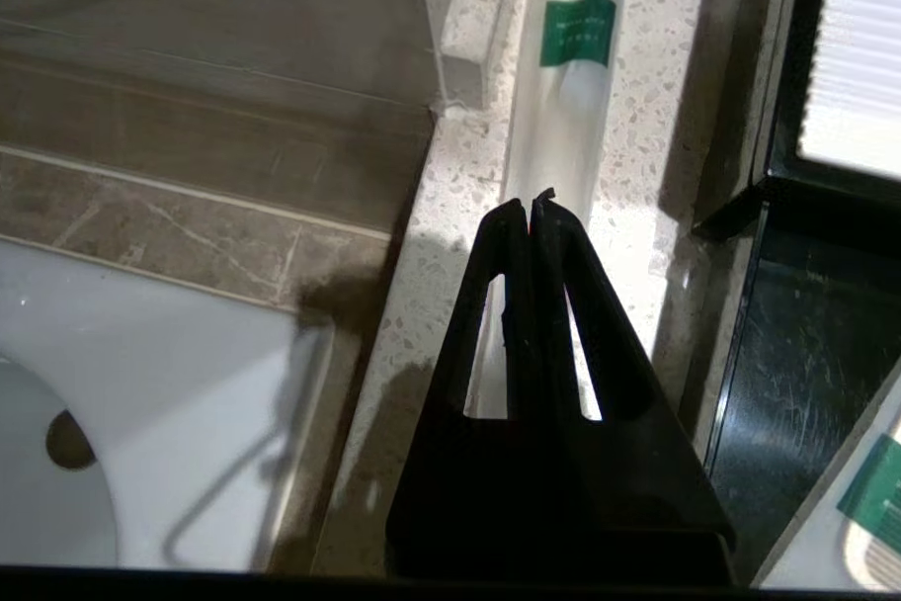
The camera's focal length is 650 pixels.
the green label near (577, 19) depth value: 24.4 cm
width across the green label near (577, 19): 2.6 cm
